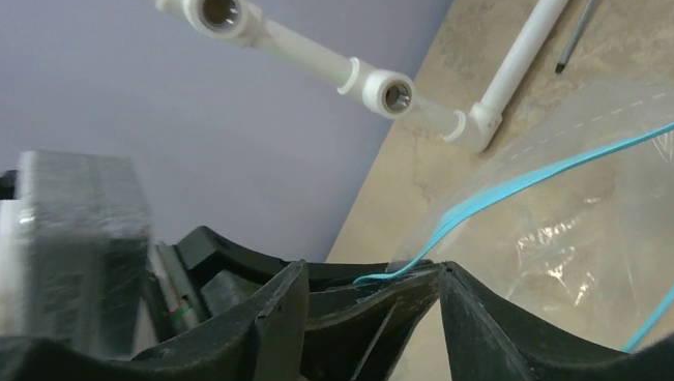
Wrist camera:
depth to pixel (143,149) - 57.6 cm
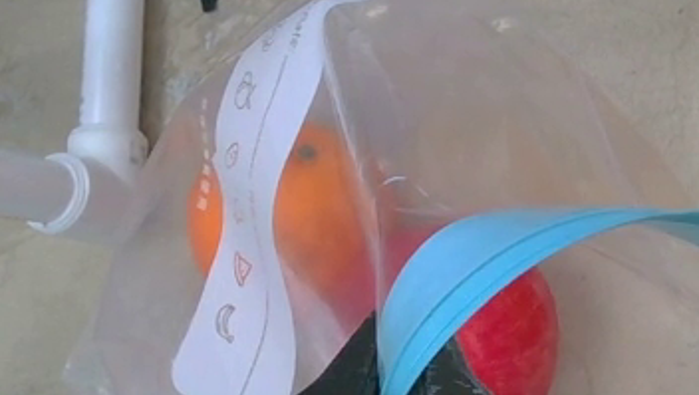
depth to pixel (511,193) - 31.7 cm
